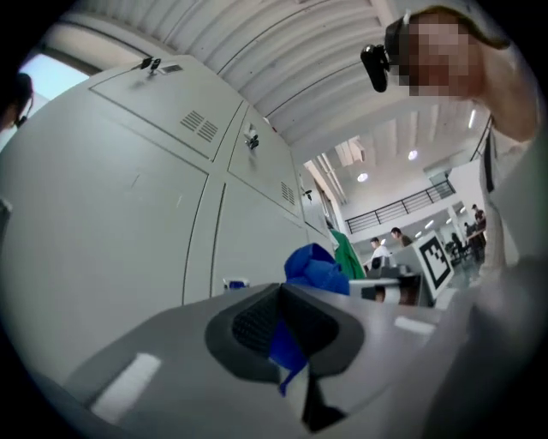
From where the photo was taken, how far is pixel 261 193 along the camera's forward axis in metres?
0.283

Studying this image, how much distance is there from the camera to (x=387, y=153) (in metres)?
3.669

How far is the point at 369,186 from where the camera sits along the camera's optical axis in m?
5.143

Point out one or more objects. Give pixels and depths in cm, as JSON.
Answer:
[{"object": "cloth", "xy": [315, 267], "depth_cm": 11.4}]

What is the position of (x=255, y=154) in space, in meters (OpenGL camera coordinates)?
(-0.052, 0.172, -0.322)

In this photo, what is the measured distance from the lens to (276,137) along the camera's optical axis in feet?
1.697

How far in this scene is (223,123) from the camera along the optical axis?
0.254 m

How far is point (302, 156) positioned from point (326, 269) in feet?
5.716

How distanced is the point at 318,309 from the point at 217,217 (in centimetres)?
16.2

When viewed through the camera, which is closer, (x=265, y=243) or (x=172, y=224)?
(x=172, y=224)

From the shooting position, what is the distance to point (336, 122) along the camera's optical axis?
1.250m

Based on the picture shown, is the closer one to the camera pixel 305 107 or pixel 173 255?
pixel 173 255

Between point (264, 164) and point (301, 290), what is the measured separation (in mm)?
329

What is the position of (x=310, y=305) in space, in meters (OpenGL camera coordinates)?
(0.022, -0.054, -0.071)

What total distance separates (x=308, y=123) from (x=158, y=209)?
183.4 cm

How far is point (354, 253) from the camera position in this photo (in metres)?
1.177

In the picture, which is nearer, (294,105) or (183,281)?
(183,281)

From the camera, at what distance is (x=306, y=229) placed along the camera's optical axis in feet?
1.355
